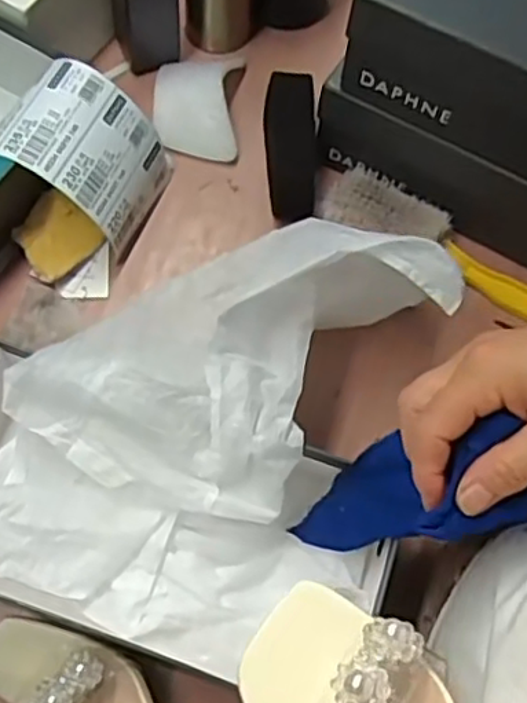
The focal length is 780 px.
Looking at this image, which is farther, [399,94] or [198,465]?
[399,94]

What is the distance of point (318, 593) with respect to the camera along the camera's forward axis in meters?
0.341

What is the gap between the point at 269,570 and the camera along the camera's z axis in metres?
0.525

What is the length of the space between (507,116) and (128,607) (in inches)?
16.13

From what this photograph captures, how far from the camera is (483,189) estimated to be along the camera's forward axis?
61.1cm

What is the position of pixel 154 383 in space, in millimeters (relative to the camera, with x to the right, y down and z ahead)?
(-71, 21, 499)

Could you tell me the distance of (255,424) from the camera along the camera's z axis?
19.69 inches

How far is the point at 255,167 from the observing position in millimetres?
683

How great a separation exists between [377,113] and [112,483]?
34.3 cm

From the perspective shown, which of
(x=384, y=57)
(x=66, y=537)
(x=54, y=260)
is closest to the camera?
(x=66, y=537)

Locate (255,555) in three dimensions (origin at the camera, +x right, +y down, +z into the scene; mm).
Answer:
(-6, 138, 526)

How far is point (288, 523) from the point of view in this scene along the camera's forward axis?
0.535m

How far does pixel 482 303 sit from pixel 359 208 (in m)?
0.127

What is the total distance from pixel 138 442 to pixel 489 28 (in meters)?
0.349

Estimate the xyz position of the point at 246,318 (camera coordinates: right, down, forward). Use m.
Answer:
(-0.012, -0.022, 0.512)

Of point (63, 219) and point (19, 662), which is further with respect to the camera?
point (63, 219)

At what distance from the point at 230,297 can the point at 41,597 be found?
234 mm

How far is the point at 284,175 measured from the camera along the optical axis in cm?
68.3

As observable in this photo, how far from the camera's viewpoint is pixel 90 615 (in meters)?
0.482

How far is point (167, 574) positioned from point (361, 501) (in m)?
0.134

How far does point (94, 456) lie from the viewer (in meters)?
0.499

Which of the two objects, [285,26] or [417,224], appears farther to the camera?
[285,26]

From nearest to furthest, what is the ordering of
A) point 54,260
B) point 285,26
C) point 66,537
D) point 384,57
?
point 66,537 < point 384,57 < point 54,260 < point 285,26
